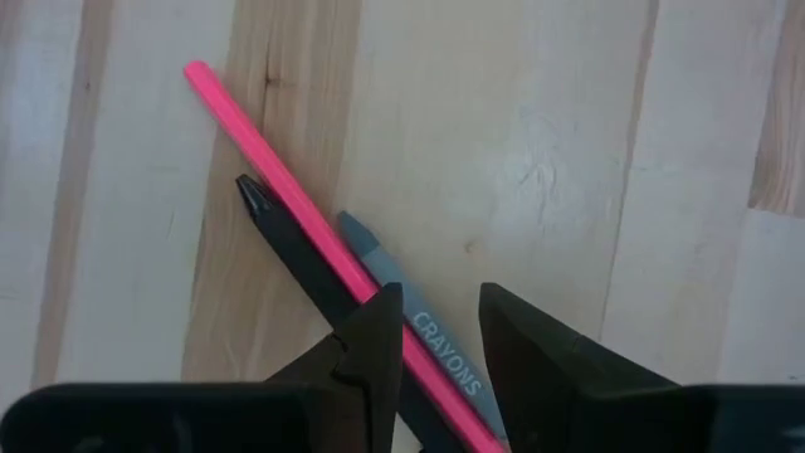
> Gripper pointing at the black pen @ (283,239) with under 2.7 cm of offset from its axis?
No
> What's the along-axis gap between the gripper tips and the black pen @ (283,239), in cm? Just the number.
1.9
